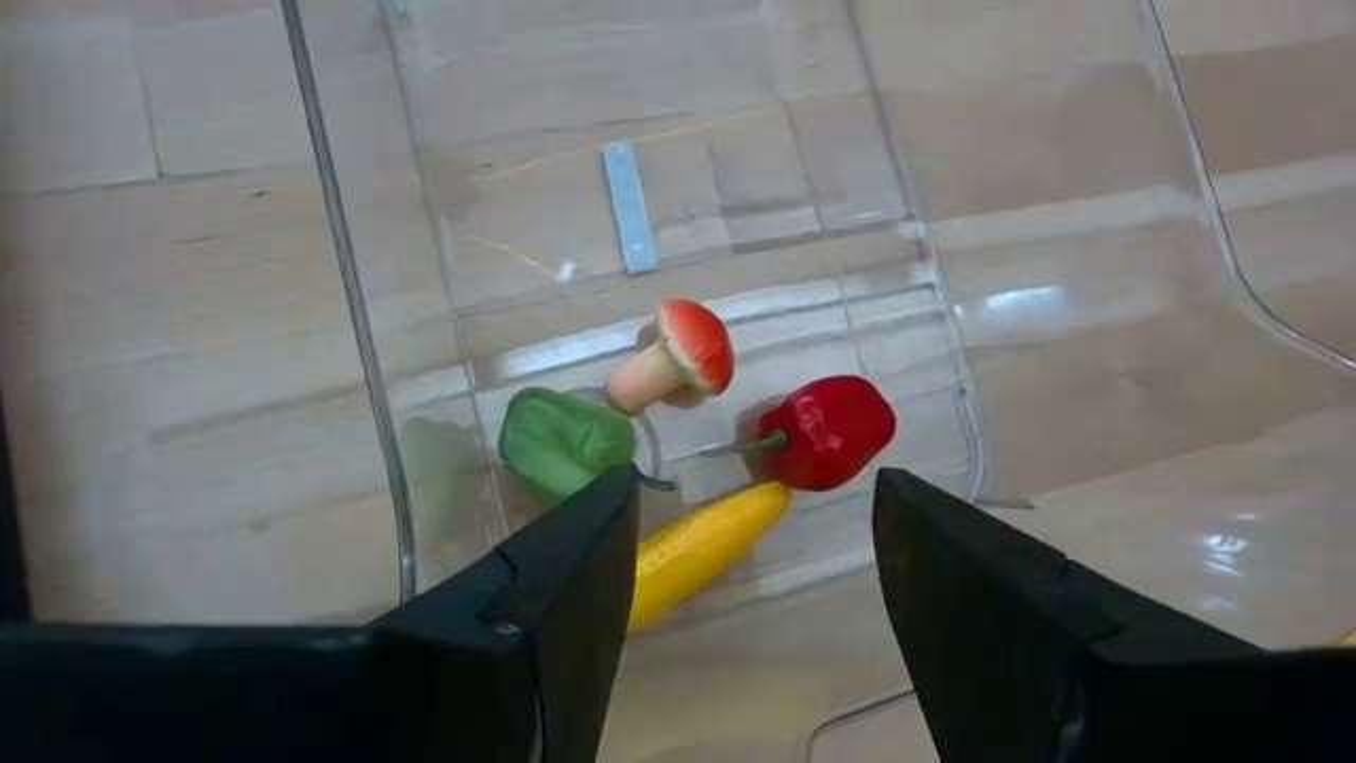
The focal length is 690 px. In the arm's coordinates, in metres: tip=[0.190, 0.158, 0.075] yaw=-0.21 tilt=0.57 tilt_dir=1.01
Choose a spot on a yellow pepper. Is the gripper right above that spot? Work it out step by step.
Yellow pepper: pixel (689, 552)
Going straight down, the gripper lands at: (652, 513)
Error right in the image ≈ 0.007 m
Error up in the image ≈ -0.010 m
Image right, in the arm's axes = (cos(yaw), sin(yaw)) = (cos(-0.21), sin(-0.21)) = (0.978, -0.208)
Image up, in the arm's axes = (-sin(yaw), cos(yaw)) = (0.208, 0.978)
Move = error right × image right + error up × image up = 0.007 × (0.978, -0.208) + (-0.010) × (0.208, 0.978) = (0.005, -0.011) m
New position = tip + move = (0.190, 0.158) + (0.005, -0.011) = (0.195, 0.147) m
Length of the move = √(0.005² + (-0.011)²) = 0.012 m
Lined up (within 0.02 m)? 0.012 < 0.02, so yes
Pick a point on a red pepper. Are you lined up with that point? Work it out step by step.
Red pepper: pixel (827, 431)
Going straight down, the gripper lands at: (652, 513)
Error right in the image ≈ 0.043 m
Error up in the image ≈ 0.022 m
Image right, in the arm's axes = (cos(yaw), sin(yaw)) = (cos(-0.21), sin(-0.21)) = (0.978, -0.208)
Image up, in the arm's axes = (-sin(yaw), cos(yaw)) = (0.208, 0.978)
Move = error right × image right + error up × image up = 0.043 × (0.978, -0.208) + 0.022 × (0.208, 0.978) = (0.047, 0.013) m
New position = tip + move = (0.190, 0.158) + (0.047, 0.013) = (0.237, 0.171) m
Length of the move = √(0.047² + 0.013²) = 0.049 m
Lined up (within 0.02 m)? 0.049 ≥ 0.02, so no
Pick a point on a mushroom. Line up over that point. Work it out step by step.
Mushroom: pixel (685, 363)
Going straight down, the gripper lands at: (652, 513)
Error right in the image ≈ 0.005 m
Error up in the image ≈ 0.039 m
Image right, in the arm's axes = (cos(yaw), sin(yaw)) = (cos(-0.21), sin(-0.21)) = (0.978, -0.208)
Image up, in the arm's axes = (-sin(yaw), cos(yaw)) = (0.208, 0.978)
Move = error right × image right + error up × image up = 0.005 × (0.978, -0.208) + 0.039 × (0.208, 0.978) = (0.013, 0.037) m
New position = tip + move = (0.190, 0.158) + (0.013, 0.037) = (0.203, 0.195) m
Length of the move = √(0.013² + 0.037²) = 0.039 m
Lined up already (within 0.02 m)? 0.039 ≥ 0.02, so no
